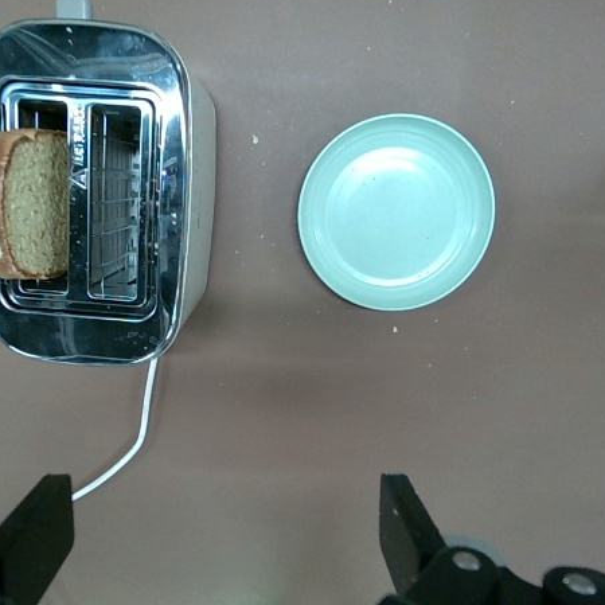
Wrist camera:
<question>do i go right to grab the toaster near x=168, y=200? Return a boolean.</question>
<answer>false</answer>
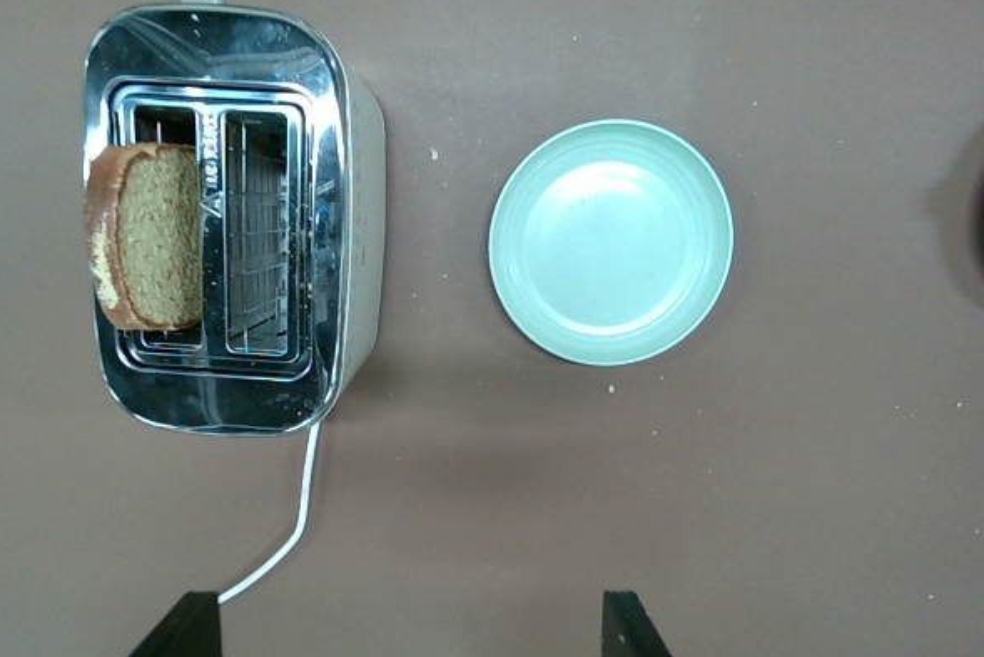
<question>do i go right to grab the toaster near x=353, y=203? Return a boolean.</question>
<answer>false</answer>
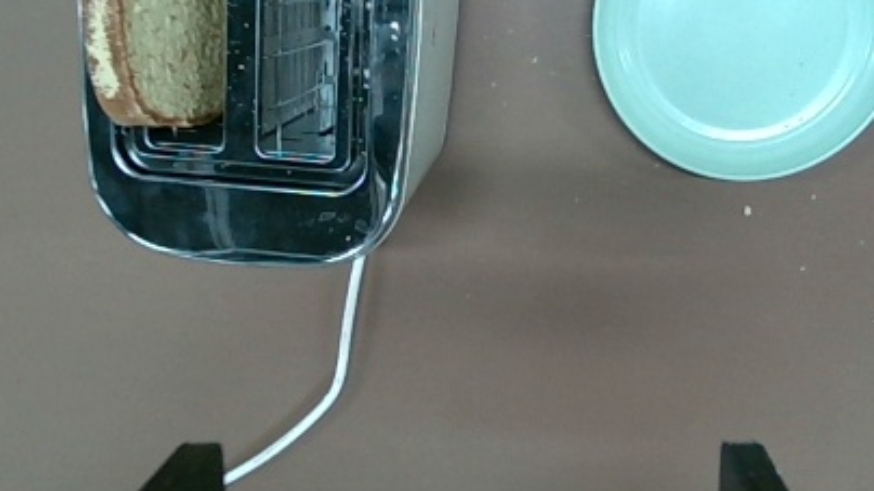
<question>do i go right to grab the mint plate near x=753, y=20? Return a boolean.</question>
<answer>true</answer>
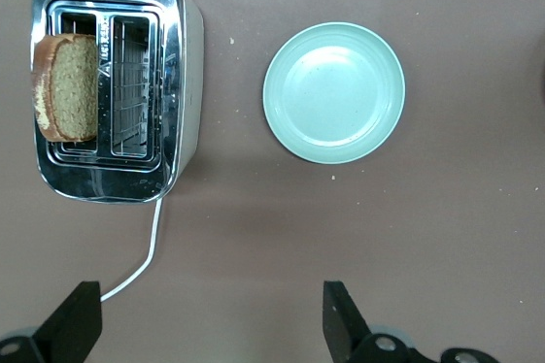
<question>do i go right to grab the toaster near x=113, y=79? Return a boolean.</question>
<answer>false</answer>
